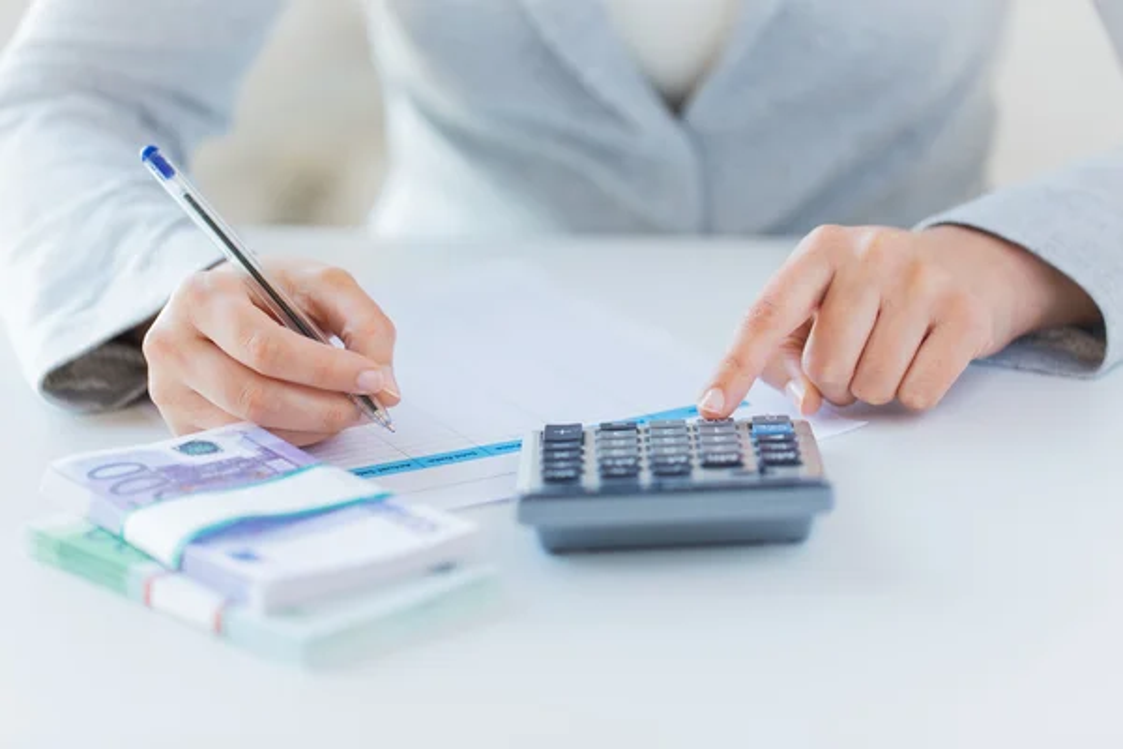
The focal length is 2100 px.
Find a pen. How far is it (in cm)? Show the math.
Pixel: (246, 266)
Edges: (145, 150), (392, 431)
Size in pixels = sqrt((392 - 145)^2 + (431 - 150)^2) = 374 px
Physical size ≈ 14.0 cm
Depth = focal length * physical size / size in pixels = 2100 * 14.0 / 374 = 78.6 cm
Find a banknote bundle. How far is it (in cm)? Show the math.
Pixel: (259, 545)
Edges: (45, 497), (491, 594)
Size in pixels = sqrt((491 - 45)^2 + (594 - 497)^2) = 456 px
Physical size ≈ 15.0 cm
Depth = focal length * physical size / size in pixels = 2100 * 15.0 / 456 = 69.1 cm
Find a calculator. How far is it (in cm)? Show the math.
Pixel: (670, 484)
Edges: (521, 487), (824, 476)
Size in pixels = sqrt((824 - 521)^2 + (487 - 476)^2) = 303 px
Physical size ≈ 10.3 cm
Depth = focal length * physical size / size in pixels = 2100 * 10.3 / 303 = 71.4 cm
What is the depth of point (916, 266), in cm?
85.7
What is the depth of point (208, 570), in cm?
67.5
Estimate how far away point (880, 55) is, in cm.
118.0
